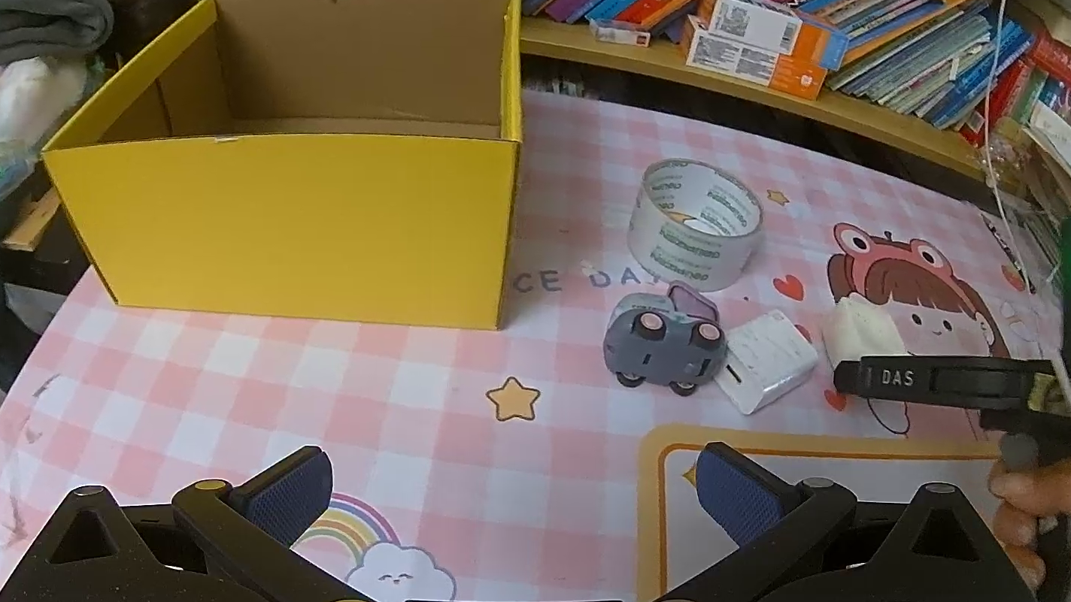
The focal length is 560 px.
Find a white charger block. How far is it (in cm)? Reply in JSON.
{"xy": [772, 359], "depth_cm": 27.3}
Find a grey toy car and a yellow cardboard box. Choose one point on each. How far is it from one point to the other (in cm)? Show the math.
Grey toy car: at (659, 339), depth: about 26.2 cm
Yellow cardboard box: at (291, 155), depth: about 21.3 cm
Gap in the image plane: about 17.9 cm
Depth gap = 26.2 - 21.3 = 4.9 cm
Distance = sqrt(gap in the image plane^2 + depth gap^2) = sqrt(17.9^2 + 4.9^2) = 18.6 cm
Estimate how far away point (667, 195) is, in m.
0.38
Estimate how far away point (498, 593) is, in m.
0.21
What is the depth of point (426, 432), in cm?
25.8
